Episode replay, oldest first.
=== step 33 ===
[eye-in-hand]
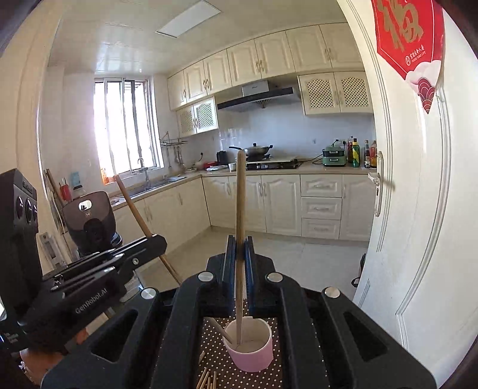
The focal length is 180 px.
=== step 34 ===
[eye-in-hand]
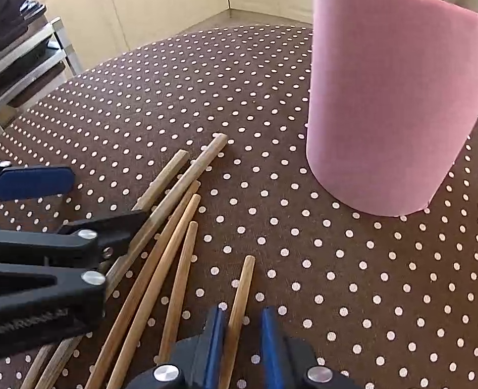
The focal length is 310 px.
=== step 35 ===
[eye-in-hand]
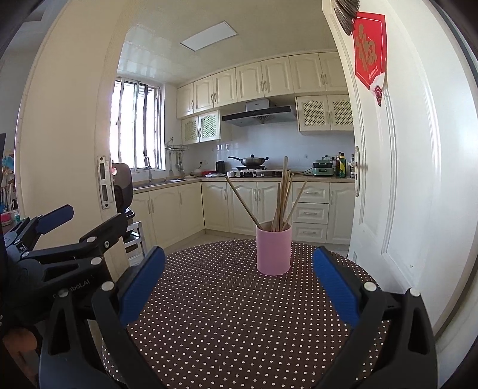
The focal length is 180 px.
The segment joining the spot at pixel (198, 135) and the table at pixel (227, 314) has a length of 256 centimetres.
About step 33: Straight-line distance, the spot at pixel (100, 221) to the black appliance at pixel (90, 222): 5 centimetres.
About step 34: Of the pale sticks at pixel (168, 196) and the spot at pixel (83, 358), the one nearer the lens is the spot at pixel (83, 358).
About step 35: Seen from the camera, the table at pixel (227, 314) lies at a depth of 25 centimetres.
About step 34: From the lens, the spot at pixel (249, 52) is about 24 centimetres away.
